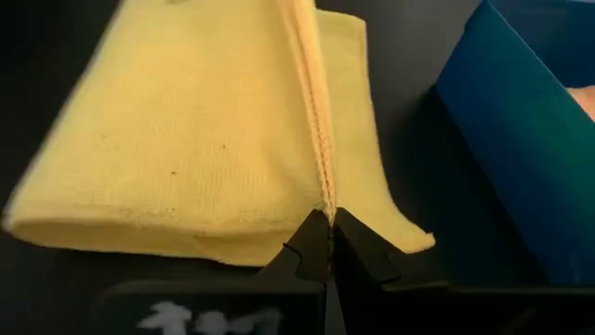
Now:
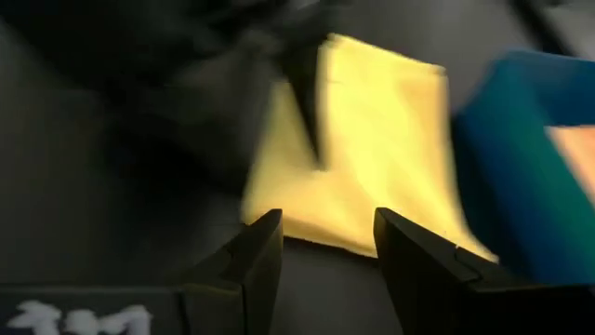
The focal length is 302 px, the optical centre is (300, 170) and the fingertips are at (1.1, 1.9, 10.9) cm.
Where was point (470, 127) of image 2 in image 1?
[449, 100]
